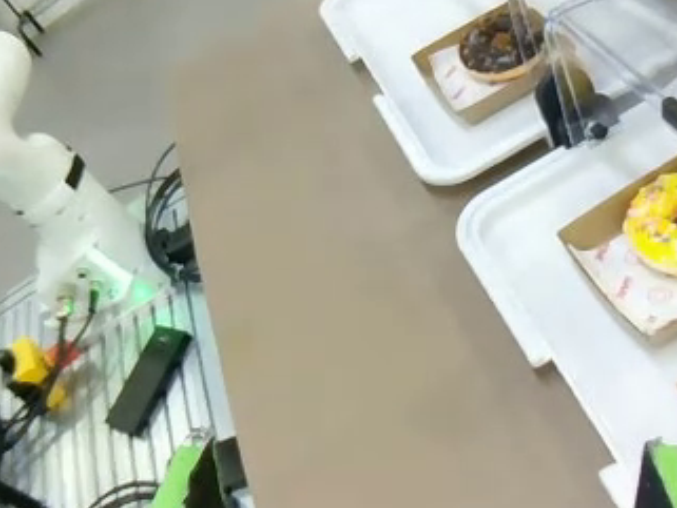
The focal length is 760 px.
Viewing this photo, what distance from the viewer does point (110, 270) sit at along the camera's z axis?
3.443 ft

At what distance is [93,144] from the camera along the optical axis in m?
3.02

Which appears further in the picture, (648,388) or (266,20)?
(266,20)

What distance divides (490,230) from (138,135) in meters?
2.45

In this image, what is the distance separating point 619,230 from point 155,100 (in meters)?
2.67

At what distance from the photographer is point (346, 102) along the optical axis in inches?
34.96

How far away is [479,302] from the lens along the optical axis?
2.077 feet

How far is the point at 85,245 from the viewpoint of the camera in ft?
3.35

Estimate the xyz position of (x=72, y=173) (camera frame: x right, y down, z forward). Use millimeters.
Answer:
(-359, -107, 989)

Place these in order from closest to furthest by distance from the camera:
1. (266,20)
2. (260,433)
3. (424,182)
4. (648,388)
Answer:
(648,388), (260,433), (424,182), (266,20)

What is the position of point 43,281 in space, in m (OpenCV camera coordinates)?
(-0.428, 0.040, 1.054)

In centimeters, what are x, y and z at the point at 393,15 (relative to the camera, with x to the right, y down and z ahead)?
(6.8, -30.5, 94.8)

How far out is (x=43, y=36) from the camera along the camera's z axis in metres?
4.23

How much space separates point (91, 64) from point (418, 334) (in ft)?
10.98

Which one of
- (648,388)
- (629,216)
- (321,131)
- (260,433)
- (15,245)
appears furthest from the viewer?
(15,245)

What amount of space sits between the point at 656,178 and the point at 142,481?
0.66 meters

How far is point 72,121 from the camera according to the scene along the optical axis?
326.0 centimetres

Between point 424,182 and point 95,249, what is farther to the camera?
point 95,249

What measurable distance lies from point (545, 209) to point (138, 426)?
0.56 meters

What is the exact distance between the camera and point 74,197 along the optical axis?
0.99 metres

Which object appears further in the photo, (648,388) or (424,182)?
(424,182)

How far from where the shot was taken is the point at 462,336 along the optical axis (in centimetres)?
61.9

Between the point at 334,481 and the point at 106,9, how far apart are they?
3.93 m
